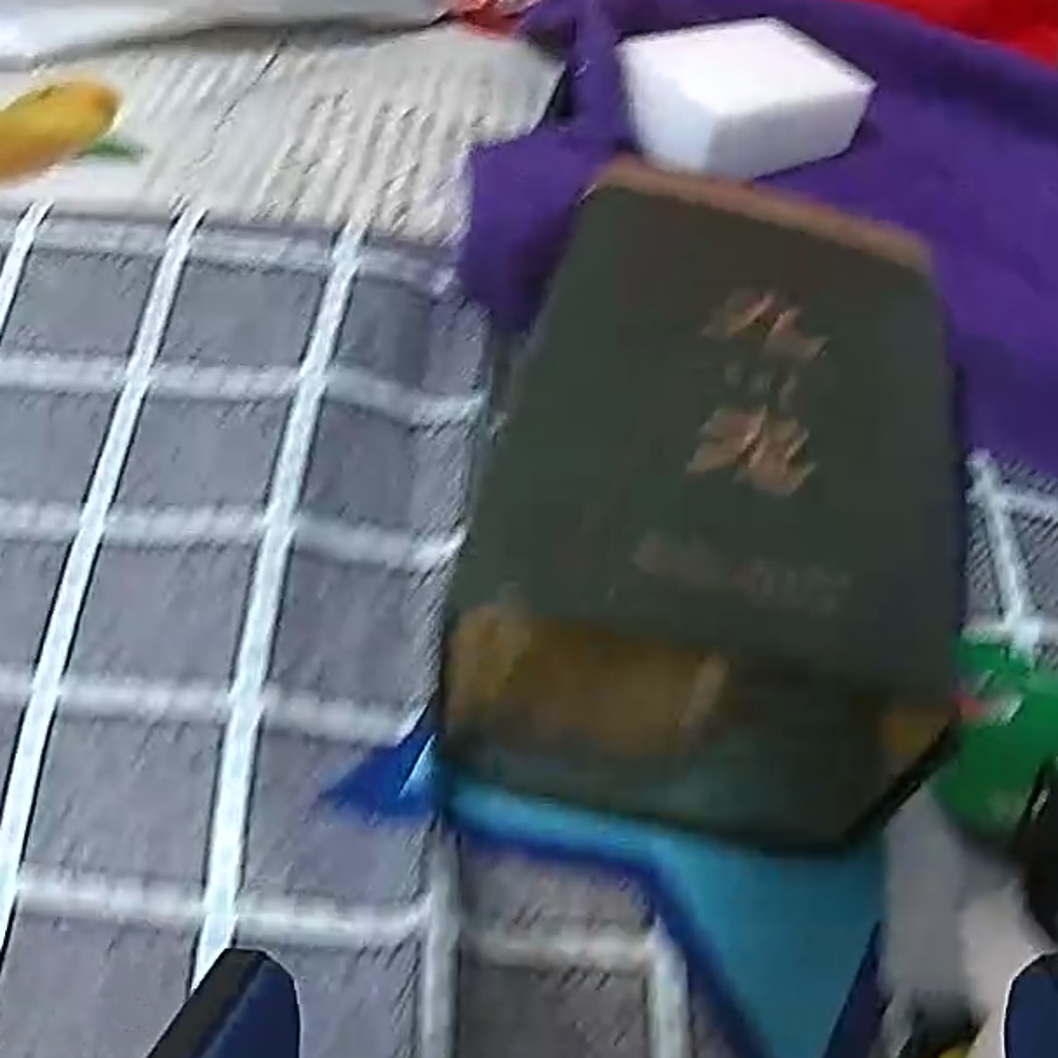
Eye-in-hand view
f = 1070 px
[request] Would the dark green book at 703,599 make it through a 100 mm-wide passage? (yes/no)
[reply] Yes
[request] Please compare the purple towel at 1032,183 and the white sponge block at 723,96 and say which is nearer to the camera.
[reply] The white sponge block is nearer the lens.
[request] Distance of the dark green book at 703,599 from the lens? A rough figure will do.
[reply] 15 cm, roughly.
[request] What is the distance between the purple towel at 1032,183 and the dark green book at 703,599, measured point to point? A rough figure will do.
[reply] 30 cm or so.
